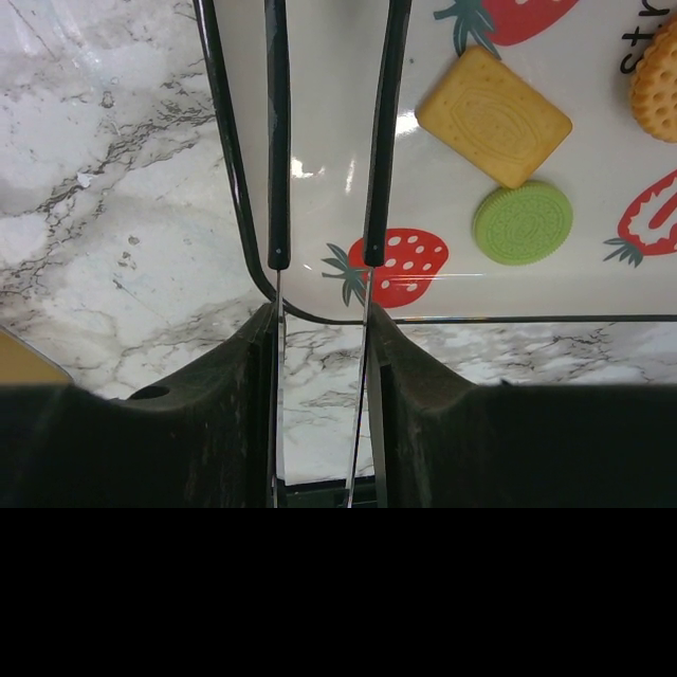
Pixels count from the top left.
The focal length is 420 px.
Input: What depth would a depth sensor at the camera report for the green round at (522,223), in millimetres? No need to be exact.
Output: 193 mm.
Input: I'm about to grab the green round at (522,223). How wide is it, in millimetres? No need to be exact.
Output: 45 mm.
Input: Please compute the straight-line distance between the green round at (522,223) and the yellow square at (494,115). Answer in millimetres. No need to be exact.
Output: 57 mm.
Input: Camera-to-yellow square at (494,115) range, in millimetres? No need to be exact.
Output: 162 mm.
